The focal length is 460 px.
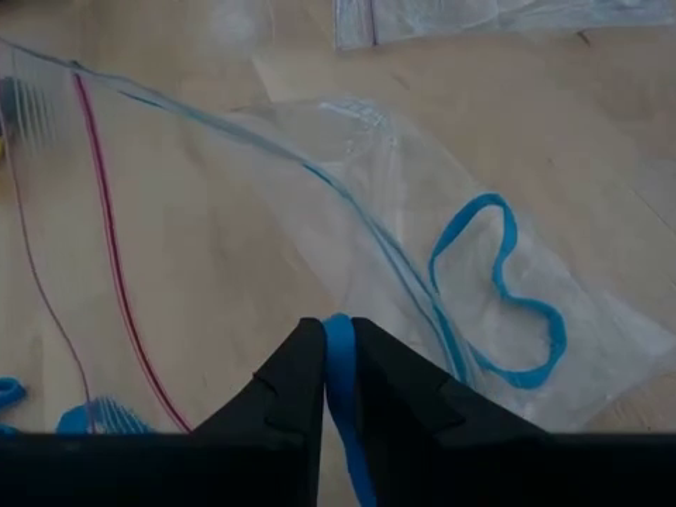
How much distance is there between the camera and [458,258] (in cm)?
17.7

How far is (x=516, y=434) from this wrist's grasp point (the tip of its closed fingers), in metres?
0.06

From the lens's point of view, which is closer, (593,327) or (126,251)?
(593,327)

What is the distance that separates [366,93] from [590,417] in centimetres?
16.6

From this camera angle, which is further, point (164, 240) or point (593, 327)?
point (164, 240)

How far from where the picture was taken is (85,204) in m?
0.21

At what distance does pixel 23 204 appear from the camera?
0.716ft

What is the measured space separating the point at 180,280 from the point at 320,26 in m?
0.17

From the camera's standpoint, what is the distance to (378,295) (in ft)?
0.57

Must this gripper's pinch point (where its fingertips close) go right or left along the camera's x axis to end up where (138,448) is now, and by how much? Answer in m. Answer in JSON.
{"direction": "left", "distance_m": 0.016}

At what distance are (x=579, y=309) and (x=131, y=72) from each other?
26.0 centimetres

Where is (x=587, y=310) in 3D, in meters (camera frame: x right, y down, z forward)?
(0.085, 0.020, 0.162)

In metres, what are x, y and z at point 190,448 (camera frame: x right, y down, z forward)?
(-0.011, 0.015, 0.034)

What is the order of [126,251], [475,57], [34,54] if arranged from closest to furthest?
[126,251] → [475,57] → [34,54]

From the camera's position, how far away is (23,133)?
0.806 feet

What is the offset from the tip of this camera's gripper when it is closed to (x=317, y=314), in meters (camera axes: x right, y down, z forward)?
(-0.009, 0.003, 0.062)

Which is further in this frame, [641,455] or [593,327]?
[593,327]

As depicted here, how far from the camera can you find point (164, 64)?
260 millimetres

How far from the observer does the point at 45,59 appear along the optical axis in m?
0.28

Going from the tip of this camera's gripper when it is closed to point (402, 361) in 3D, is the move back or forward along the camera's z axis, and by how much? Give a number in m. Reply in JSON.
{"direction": "back", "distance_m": 0.028}

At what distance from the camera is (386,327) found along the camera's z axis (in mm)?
167

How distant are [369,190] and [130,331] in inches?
4.52

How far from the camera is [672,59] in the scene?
0.706 feet

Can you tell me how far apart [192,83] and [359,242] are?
0.14 meters

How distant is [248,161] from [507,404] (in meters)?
0.15

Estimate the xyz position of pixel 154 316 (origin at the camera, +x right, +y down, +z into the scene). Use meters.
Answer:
(-0.075, 0.025, 0.179)

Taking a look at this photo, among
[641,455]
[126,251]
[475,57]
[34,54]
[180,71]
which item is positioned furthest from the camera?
[34,54]
